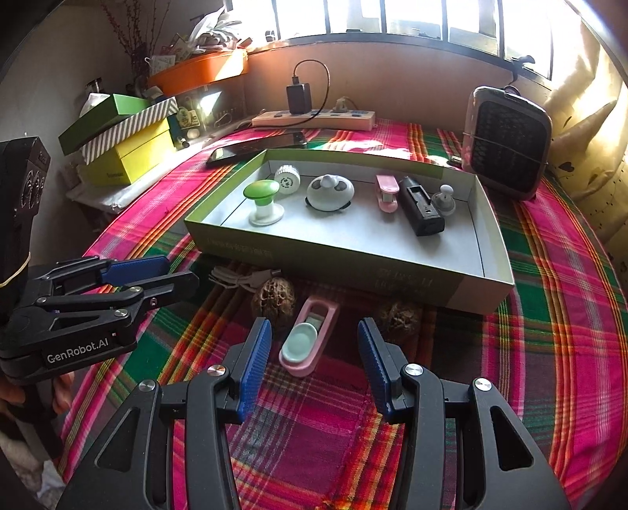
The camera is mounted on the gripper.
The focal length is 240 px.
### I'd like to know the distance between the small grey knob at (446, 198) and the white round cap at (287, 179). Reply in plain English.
I get 15.7 centimetres.

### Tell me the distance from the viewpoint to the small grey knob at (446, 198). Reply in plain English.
That's 19.2 centimetres.

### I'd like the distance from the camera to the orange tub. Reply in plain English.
About 37.3 centimetres.

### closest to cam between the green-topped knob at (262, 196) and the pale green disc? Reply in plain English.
It's the pale green disc.

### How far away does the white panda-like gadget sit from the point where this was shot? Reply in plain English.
21.8 centimetres or so.

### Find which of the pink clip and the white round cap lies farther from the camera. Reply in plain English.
It's the white round cap.

